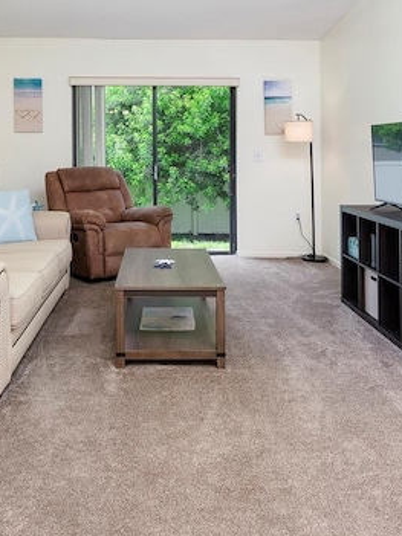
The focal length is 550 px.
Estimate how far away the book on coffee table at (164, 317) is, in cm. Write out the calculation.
Edge pixels: (140, 319), (195, 319)
Physical size ≈ 32.0 cm
Apparent size = 195 - 140 = 55 px
Distance = focal length × physical size / apparent size = 550 × 32.0 / 55 = 320.0 cm
